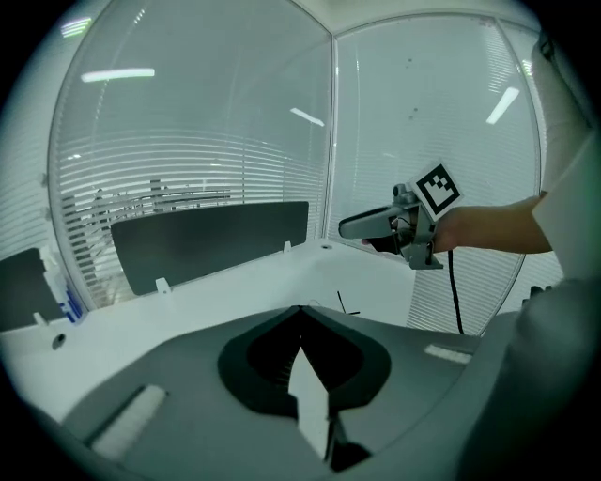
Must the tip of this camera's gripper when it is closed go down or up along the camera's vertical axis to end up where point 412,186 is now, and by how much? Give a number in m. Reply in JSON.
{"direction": "up", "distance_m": 0.121}

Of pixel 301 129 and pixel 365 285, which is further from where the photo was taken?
pixel 301 129

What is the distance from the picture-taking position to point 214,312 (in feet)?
1.076

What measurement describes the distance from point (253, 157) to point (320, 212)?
56.2cm

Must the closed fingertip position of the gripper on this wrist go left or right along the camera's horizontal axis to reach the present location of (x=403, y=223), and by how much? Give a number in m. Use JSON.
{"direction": "right", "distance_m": 0.136}

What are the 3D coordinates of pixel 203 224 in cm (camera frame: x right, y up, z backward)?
(-32.4, 4.8, -41.0)

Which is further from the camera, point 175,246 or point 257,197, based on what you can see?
point 257,197

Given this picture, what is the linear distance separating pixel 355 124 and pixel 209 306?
3.697 ft

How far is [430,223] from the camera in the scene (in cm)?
14.7

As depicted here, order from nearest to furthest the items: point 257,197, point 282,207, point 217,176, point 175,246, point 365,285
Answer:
point 175,246 < point 217,176 < point 365,285 < point 257,197 < point 282,207

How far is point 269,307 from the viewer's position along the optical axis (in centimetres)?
37.3

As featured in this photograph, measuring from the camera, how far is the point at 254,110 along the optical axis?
433 mm

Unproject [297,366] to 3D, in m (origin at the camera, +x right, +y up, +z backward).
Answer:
(-0.009, -0.257, -0.226)

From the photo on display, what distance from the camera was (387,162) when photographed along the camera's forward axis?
641mm

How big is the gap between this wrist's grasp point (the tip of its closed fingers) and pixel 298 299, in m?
0.335

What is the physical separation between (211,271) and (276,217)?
0.350m

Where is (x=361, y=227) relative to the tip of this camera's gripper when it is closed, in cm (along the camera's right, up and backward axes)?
(8.2, 7.0, -9.3)

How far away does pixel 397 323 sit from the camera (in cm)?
31.4

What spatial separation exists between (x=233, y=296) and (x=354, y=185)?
0.844 metres

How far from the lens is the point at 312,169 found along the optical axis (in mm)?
767

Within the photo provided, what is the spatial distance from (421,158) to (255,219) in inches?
33.16

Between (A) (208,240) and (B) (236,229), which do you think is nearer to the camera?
(A) (208,240)

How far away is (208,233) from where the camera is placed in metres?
0.430

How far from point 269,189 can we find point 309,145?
0.364 meters

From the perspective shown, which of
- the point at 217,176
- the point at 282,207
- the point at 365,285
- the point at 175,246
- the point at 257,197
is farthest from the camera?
the point at 282,207

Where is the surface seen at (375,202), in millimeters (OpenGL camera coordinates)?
(423, 209, -745)

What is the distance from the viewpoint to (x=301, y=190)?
0.754 metres
